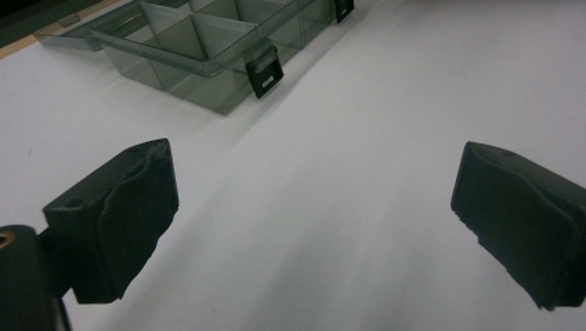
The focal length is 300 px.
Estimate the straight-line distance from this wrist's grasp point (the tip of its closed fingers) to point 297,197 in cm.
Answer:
4.2

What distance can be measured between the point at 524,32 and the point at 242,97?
0.22 meters

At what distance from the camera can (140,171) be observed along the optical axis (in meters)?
0.07

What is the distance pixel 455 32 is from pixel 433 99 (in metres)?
0.09

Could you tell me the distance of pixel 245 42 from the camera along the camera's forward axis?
18.3cm

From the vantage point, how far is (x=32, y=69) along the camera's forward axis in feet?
0.93

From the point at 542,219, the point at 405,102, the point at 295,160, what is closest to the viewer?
the point at 542,219

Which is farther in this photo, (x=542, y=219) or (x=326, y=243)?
(x=326, y=243)

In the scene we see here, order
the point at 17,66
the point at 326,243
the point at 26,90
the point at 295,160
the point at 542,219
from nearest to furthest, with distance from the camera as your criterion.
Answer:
1. the point at 542,219
2. the point at 326,243
3. the point at 295,160
4. the point at 26,90
5. the point at 17,66

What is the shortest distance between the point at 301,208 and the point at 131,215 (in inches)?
3.48

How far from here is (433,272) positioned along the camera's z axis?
12.1 cm

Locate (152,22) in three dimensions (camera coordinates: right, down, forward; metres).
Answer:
(-0.118, -0.121, 0.252)

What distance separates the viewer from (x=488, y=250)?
0.250 feet

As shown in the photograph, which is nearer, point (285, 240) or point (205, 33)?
point (285, 240)

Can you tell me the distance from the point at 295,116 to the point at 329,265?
10.0 cm

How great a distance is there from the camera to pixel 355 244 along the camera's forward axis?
132 millimetres

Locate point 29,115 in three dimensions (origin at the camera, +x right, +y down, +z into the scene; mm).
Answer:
(-204, -39, 231)

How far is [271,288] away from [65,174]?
15.1 centimetres

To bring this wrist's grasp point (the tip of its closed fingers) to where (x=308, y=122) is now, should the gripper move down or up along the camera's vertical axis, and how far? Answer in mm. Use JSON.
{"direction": "up", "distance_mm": 34}

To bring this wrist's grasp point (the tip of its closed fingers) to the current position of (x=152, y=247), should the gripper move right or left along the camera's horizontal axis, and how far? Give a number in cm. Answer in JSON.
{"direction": "left", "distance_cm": 4.8}

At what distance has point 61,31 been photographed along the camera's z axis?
320mm

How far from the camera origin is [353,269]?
12.5 centimetres

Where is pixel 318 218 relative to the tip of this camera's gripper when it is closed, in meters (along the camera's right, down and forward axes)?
(0.002, 0.019, 0.031)

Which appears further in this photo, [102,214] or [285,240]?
[285,240]

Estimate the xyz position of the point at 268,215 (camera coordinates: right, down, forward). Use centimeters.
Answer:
(-1.1, 2.5, 14.7)

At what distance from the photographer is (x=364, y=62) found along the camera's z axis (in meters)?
0.23

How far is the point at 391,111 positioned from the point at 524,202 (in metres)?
0.13
